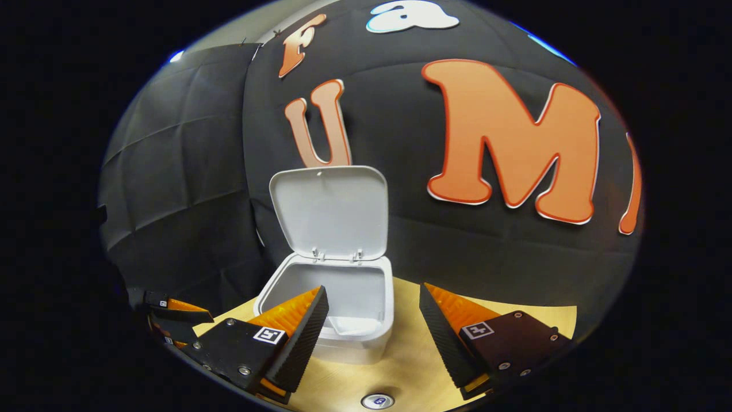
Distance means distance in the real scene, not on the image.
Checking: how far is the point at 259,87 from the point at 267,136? Around 298 mm, point to point.
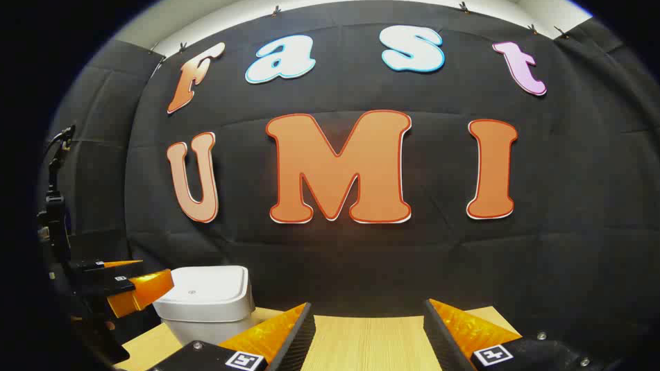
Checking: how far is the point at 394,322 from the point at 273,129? Around 862 mm, point to point.
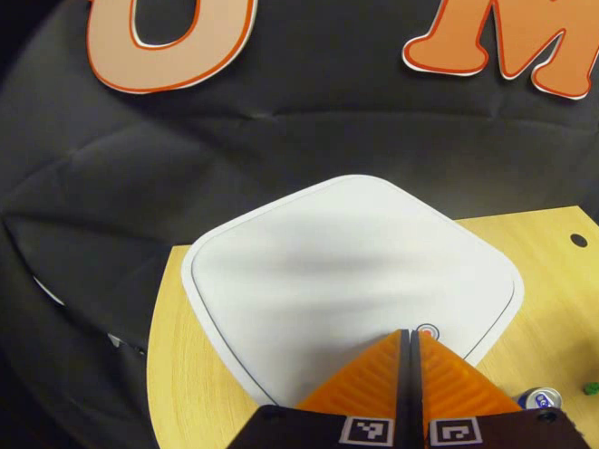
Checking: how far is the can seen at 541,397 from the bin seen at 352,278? Around 322 mm, point to point.
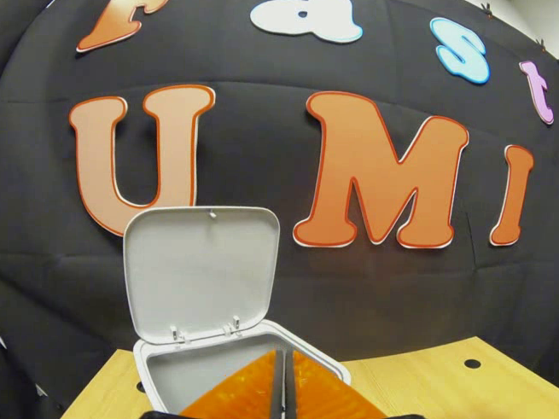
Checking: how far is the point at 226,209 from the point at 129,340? Around 570 mm, point to point.
